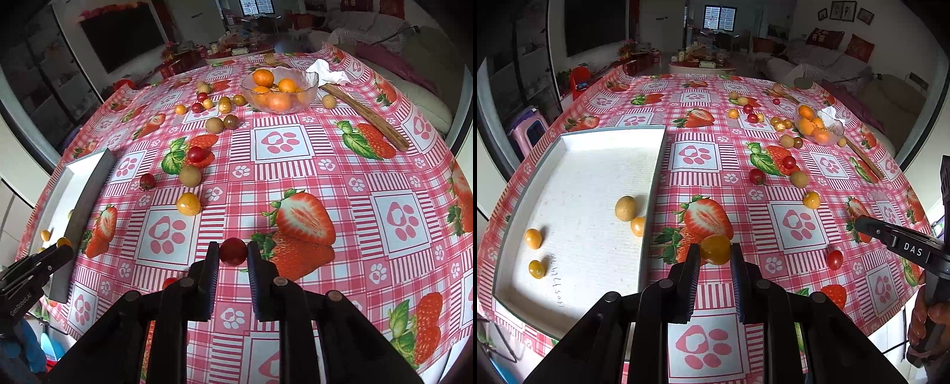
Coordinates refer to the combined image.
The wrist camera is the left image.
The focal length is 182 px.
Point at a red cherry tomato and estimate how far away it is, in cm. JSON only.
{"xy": [233, 251], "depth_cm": 11.5}
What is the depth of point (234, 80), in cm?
37.3
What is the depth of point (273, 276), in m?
0.080
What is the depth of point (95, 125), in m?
0.434
